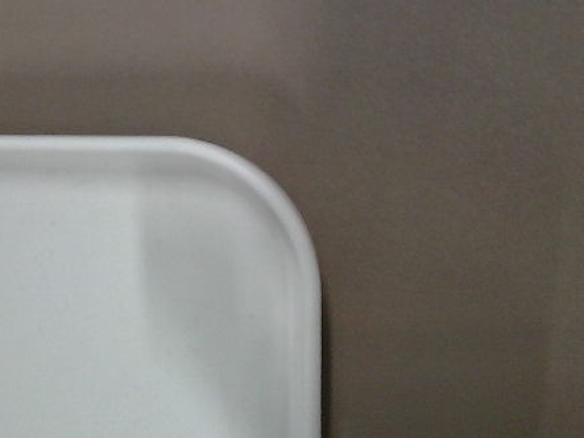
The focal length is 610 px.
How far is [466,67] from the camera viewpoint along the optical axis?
16.9cm

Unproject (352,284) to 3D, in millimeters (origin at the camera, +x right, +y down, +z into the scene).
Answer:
(18, 20, 185)

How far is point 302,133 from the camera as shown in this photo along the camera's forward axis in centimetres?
18.3

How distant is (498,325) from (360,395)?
4.6cm

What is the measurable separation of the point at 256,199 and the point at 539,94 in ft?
0.271

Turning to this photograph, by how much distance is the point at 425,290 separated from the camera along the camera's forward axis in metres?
0.179

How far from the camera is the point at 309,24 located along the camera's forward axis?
17.8 centimetres

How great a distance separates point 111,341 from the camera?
0.193m

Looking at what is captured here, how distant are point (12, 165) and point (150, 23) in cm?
6.3

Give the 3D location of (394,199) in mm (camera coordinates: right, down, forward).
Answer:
(30, -6, 178)

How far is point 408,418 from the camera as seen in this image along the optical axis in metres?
0.185

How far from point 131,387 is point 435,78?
13.1cm

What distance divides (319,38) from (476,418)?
0.119 metres

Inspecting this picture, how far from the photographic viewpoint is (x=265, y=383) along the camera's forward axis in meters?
0.186

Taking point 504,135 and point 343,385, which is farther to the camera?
point 343,385

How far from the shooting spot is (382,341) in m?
0.185

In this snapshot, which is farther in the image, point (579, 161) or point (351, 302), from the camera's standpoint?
point (351, 302)

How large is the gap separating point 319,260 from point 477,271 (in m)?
0.045

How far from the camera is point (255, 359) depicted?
7.34 inches

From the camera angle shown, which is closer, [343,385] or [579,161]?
[579,161]

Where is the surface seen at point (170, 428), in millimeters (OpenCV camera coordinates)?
(-38, 65, 191)
